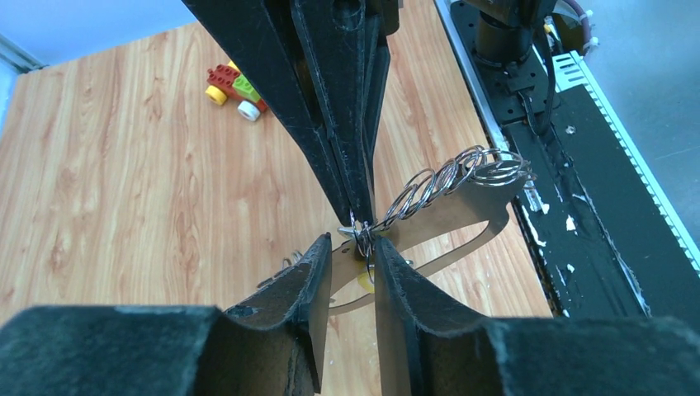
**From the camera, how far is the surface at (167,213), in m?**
0.447 m

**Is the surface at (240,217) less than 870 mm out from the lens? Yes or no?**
Yes

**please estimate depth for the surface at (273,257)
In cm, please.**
39.7 cm

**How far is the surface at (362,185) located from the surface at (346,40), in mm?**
50 mm

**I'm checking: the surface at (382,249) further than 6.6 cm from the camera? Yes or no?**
Yes

